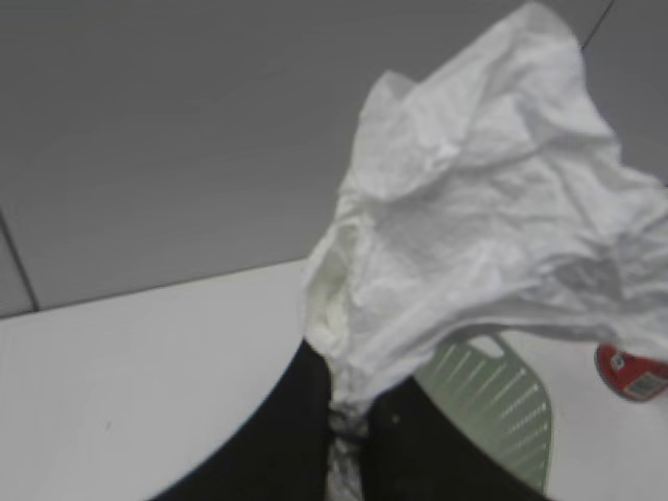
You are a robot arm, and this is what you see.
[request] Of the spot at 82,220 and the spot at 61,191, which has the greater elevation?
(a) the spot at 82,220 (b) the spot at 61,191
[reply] b
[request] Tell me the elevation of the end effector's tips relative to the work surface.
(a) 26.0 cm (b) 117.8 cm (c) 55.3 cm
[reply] a
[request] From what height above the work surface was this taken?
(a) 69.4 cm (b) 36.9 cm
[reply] b
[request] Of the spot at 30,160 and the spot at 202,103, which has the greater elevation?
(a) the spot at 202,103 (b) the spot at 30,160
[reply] a
